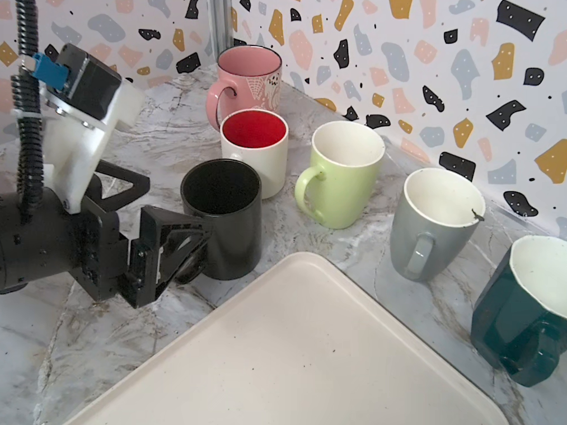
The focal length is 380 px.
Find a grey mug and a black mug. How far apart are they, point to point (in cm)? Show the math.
Grey mug: at (440, 204), depth ≈ 41.2 cm
Black mug: at (220, 185), depth ≈ 41.2 cm
Gap across the image ≈ 24.1 cm
Depth gap = 41.2 - 41.2 = 0.0 cm
Distance = √(gap across the image² + depth gap²) = √(24.1² + 0.0²) = 24.1 cm
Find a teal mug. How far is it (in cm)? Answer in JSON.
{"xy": [519, 339], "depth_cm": 32.3}
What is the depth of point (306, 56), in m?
0.678
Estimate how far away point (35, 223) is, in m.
0.235
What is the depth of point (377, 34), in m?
0.566
